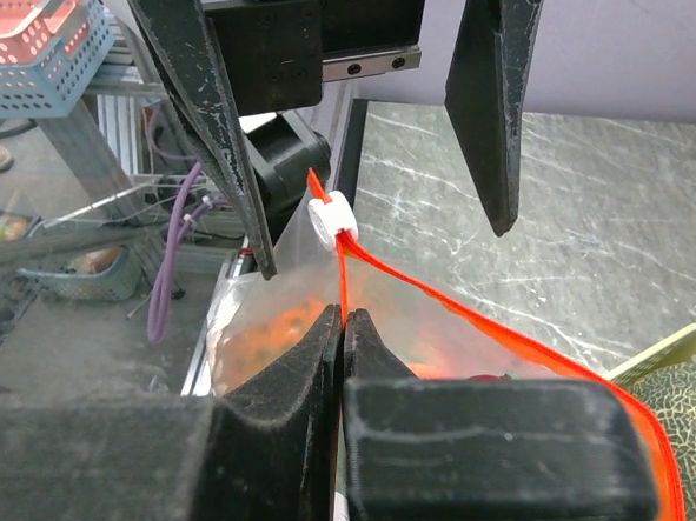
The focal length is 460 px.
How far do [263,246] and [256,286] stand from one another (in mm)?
306

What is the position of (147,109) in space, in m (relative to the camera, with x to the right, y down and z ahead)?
(-0.396, -0.299, 0.926)

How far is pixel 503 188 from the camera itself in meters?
0.16

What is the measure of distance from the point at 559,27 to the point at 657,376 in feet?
1.51

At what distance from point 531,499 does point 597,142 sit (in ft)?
2.27

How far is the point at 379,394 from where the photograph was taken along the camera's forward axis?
0.04 m

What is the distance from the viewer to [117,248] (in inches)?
49.57

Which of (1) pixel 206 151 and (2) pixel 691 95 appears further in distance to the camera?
(2) pixel 691 95

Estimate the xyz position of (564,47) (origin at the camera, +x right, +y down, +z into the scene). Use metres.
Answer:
(0.289, -0.284, 0.601)

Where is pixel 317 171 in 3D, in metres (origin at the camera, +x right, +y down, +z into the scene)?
(-0.028, -0.081, 0.422)

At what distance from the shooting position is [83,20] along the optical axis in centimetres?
64.6

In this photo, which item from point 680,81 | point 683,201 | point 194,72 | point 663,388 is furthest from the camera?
point 680,81

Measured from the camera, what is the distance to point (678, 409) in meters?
0.30

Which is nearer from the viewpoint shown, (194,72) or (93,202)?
(194,72)

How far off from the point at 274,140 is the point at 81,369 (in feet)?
3.75

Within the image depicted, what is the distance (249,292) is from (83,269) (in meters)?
1.03

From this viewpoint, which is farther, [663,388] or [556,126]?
[556,126]

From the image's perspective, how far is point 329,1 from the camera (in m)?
0.17

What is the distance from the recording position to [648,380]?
33.9 centimetres

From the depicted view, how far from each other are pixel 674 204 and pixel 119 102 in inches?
45.71

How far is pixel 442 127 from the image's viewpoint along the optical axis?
63.3 cm

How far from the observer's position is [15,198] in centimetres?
146.7

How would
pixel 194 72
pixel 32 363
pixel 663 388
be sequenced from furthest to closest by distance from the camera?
pixel 32 363 → pixel 663 388 → pixel 194 72
